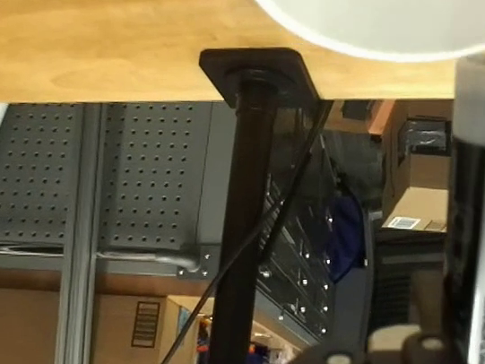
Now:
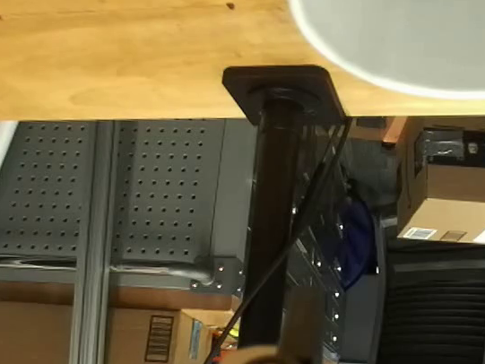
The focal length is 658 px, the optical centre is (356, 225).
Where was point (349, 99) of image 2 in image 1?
[321, 81]
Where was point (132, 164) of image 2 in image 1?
[119, 153]
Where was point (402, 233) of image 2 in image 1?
[386, 223]
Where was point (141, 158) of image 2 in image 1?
[128, 147]
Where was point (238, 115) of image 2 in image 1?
[216, 97]
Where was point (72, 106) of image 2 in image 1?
[54, 88]
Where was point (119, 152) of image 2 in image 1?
[106, 141]
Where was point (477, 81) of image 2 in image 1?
[408, 46]
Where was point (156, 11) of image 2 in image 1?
out of view
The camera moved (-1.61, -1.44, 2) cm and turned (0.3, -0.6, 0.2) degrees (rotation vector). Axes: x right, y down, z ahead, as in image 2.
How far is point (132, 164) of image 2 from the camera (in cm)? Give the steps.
Match in image 1: (119, 153)
Lens distortion: small
With the camera's turn undone = (119, 153) rotated by (-0.3, 0.6, -0.2) degrees = (127, 158)
Shift in y = 158 - 164 = -6 px, too small to triangulate
Estimated depth ≈ 116.3 cm
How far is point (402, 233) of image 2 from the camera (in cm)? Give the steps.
Match in image 1: (386, 223)
Lens distortion: small
With the camera's turn undone = (386, 223) rotated by (-0.3, 0.6, -0.2) degrees = (393, 226)
Shift in x = 393 - 402 = -9 px, too small to triangulate
Estimated depth ≈ 130.7 cm
